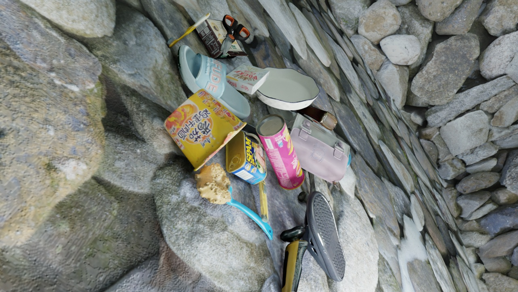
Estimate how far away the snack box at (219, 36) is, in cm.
103.8
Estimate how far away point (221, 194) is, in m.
0.751
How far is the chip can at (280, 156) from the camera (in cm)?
90.2
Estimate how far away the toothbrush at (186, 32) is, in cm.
92.6
